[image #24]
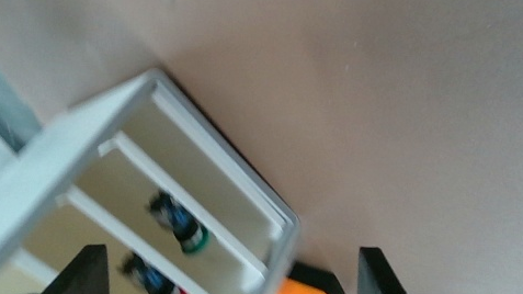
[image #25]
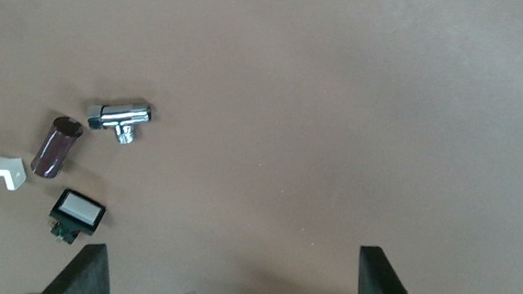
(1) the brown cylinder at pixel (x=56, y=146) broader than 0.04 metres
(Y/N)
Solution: N.
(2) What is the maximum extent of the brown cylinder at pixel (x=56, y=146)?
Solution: Roughly 0.067 metres.
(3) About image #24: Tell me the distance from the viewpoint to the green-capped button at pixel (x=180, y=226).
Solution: Approximately 0.477 metres.
